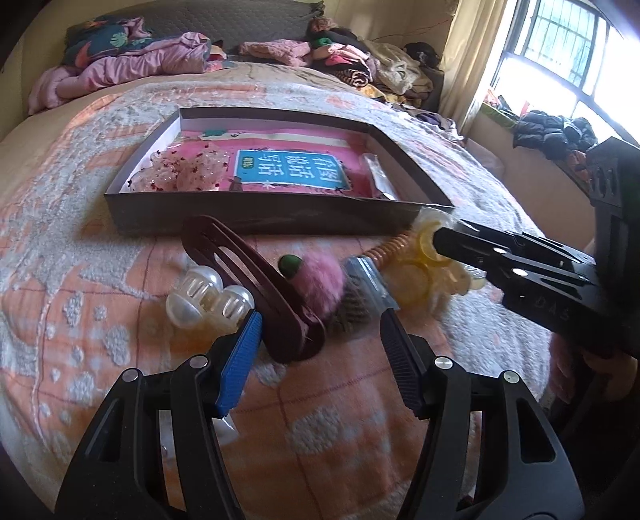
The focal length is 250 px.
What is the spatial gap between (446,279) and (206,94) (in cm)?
60.3

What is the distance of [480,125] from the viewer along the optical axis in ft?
4.325

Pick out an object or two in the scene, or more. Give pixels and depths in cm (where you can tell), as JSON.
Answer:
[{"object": "green bead", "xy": [289, 266], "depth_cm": 13.3}, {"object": "small clear box", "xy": [368, 280]}, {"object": "shallow dark cardboard tray", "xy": [256, 218], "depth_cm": 16.7}, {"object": "dark maroon snap clip", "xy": [248, 280], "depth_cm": 12.3}]

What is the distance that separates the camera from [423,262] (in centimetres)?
17.1

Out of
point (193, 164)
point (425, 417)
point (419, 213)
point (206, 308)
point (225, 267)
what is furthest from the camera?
point (419, 213)

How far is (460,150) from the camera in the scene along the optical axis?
539 mm

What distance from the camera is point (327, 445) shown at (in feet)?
0.320

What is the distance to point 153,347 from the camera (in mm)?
106

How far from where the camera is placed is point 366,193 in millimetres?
254

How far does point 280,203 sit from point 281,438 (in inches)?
5.60

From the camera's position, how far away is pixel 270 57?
1166mm

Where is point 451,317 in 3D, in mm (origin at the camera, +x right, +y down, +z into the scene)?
(106, 50, 173)

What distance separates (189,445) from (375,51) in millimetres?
2060

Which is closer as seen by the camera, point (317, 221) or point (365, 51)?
point (317, 221)

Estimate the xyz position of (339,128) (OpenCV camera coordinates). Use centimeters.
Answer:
(3.1, -19.4, 34.3)

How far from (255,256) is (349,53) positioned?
67.01 inches

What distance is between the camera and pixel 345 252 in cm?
18.7
